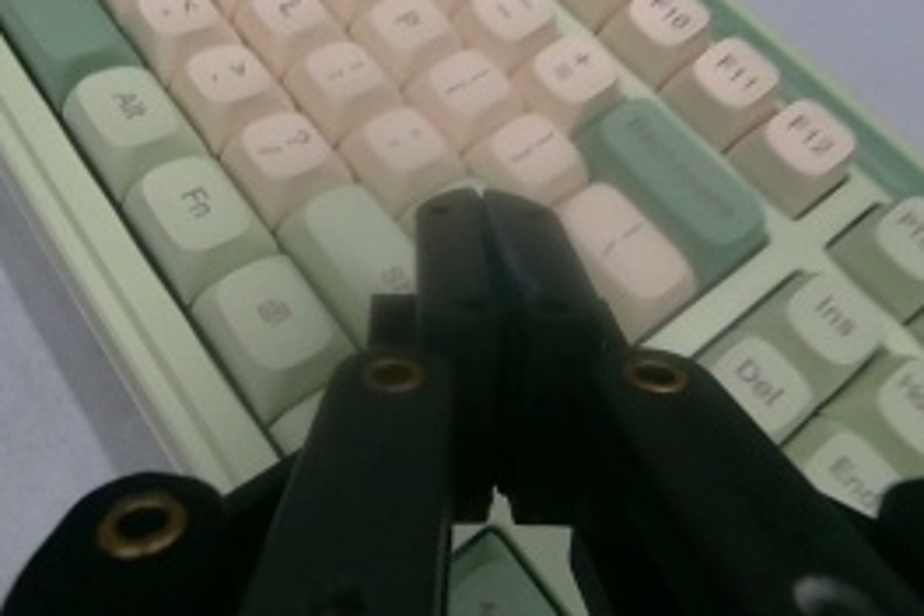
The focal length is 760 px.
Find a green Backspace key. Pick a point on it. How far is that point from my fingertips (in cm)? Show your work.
Where the fingertips would meet: at (478, 292), depth ≈ 11.2 cm
Green Backspace key: at (670, 187), depth ≈ 13.6 cm
Forward = object depth − fingertip depth = 13.6 − 11.2 = 2.4 cm
Right of the fingertips ≈ 3.6 cm
Down from the fingertips ≈ -1.7 cm
Total distance = √(forward² + right² + down²) = √(2.4² + 3.6² + (-1.7)²) = 4.6 cm
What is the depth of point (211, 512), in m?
0.06
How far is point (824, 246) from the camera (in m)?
0.14
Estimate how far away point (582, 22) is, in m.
0.16
